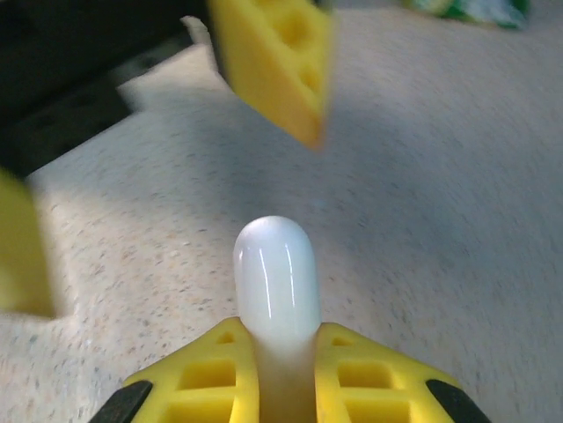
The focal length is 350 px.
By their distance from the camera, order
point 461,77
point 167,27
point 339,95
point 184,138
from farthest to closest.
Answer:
point 461,77, point 339,95, point 184,138, point 167,27

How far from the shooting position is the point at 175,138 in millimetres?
307

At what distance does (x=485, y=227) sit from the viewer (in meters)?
0.284

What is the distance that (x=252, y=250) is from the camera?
8.8cm

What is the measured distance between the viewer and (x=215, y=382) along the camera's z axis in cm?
7.2

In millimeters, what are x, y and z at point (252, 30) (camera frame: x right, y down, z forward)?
(-8, -51, 94)

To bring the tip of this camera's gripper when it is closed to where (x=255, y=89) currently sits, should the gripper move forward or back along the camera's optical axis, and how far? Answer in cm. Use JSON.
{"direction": "forward", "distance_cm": 1.7}

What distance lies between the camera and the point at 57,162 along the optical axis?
0.948 ft

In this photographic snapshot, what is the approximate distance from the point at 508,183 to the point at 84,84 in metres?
0.330

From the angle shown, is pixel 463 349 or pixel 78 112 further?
pixel 463 349

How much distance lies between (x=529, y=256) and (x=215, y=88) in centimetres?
31.5

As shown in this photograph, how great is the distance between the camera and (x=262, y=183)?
11.46 inches

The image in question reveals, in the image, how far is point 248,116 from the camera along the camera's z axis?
1.063 feet

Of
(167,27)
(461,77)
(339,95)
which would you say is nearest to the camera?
(167,27)

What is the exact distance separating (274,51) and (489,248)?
0.257 m

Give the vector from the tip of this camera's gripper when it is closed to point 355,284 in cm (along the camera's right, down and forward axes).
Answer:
(5.3, 1.7, 16.3)

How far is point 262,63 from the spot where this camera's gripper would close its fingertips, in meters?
0.079

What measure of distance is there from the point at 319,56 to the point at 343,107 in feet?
0.831

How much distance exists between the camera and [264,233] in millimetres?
88

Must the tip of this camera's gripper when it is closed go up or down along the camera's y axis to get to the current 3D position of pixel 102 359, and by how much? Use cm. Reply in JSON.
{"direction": "down", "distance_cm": 5.9}

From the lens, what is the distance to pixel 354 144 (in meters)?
0.316

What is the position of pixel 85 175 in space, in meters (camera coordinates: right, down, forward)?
(-0.164, -0.033, 0.285)

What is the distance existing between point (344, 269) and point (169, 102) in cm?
22.4

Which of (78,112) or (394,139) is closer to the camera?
(78,112)

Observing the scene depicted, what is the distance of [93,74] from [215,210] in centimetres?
16.1

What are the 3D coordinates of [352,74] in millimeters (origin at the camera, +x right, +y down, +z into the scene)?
(73, -147, 358)

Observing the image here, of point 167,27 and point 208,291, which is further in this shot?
point 208,291
